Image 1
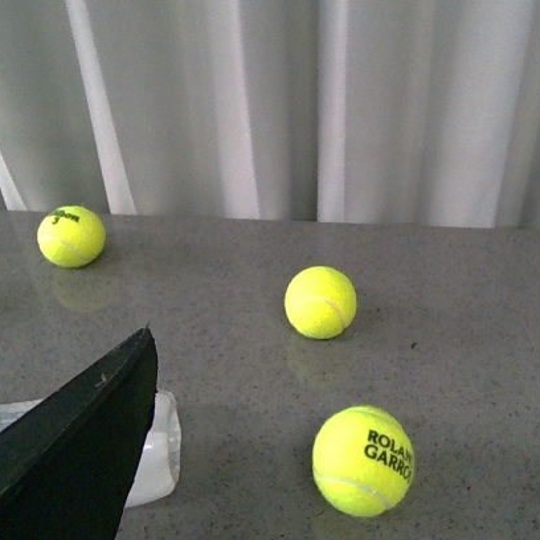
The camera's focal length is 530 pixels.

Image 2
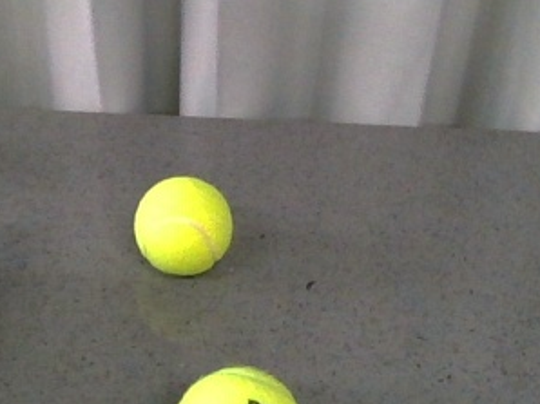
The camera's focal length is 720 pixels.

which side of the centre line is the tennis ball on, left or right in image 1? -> right
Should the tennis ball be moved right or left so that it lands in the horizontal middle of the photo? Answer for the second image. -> right
